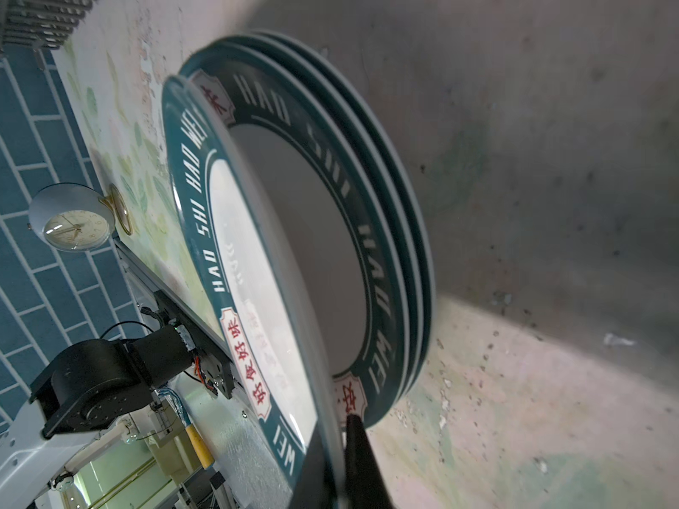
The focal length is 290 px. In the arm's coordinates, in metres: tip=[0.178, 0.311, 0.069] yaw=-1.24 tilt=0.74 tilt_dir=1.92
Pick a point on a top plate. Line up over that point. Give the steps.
Top plate: at (230, 247)
Where the gripper would land: (419, 334)
Error right in the image ≈ -0.116 m
Error up in the image ≈ 0.016 m
Image right, in the arm's axes = (cos(yaw), sin(yaw)) = (cos(-1.24), sin(-1.24)) = (0.325, -0.946)
Image up, in the arm's axes = (-sin(yaw), cos(yaw)) = (0.946, 0.325)
Move = error right * image right + error up * image up = -0.116 * (0.325, -0.946) + 0.016 * (0.946, 0.325) = (-0.023, 0.115) m
Target = tip + move = (0.178, 0.311) + (-0.023, 0.115) = (0.155, 0.426) m
Distance to move = sqrt((-0.023)^2 + 0.115^2) = 0.117 m
Lined up before moving (within 0.02 m)? 0.117 >= 0.02, so no
